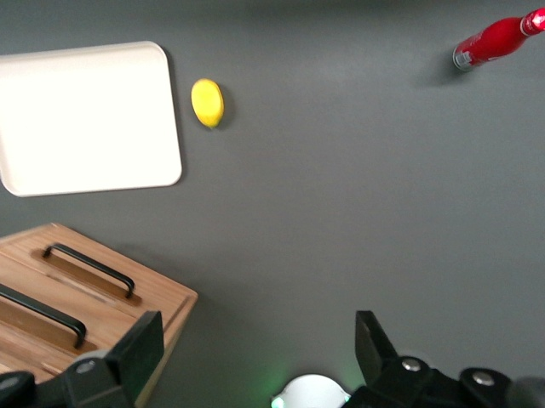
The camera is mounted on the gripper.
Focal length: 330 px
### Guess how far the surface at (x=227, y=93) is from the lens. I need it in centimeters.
62.7

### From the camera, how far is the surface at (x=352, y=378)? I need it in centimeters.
73.7

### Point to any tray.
(x=86, y=116)

